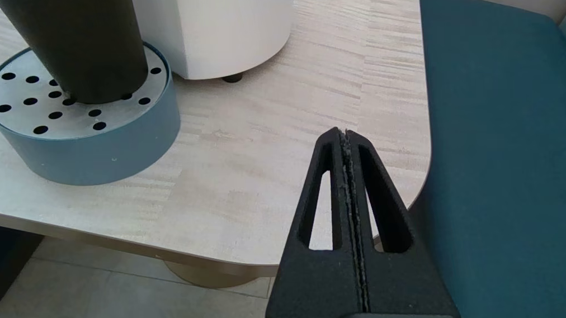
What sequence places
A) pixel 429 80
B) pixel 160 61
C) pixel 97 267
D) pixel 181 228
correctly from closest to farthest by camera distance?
pixel 181 228 < pixel 160 61 < pixel 429 80 < pixel 97 267

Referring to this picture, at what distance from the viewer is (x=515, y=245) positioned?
0.560 m

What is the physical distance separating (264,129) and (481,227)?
1.524 feet

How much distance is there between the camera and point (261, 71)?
360 mm

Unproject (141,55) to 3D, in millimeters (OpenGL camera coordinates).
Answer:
(-100, 74, -261)

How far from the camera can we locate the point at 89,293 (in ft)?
3.219

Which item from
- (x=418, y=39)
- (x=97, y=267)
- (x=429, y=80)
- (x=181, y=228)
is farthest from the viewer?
(x=97, y=267)

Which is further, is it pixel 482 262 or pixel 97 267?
pixel 97 267

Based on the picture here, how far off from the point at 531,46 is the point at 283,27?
913mm

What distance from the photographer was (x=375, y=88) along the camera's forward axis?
350mm

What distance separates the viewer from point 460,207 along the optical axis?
23.84 inches

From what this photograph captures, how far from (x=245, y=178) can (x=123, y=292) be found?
0.874 m

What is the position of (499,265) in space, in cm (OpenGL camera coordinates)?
(34.0, -16.8, -53.7)

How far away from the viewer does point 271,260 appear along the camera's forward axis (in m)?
0.232

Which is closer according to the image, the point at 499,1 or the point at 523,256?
the point at 523,256

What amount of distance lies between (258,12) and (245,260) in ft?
0.660

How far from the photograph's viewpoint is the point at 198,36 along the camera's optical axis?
0.965 feet

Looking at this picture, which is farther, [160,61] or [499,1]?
[499,1]

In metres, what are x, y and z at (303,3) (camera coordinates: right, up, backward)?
(0.026, 0.196, -0.450)

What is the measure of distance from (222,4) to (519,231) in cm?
58.9

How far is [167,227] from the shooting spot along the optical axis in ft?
0.808

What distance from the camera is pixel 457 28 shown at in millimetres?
976

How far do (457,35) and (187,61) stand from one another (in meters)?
0.892
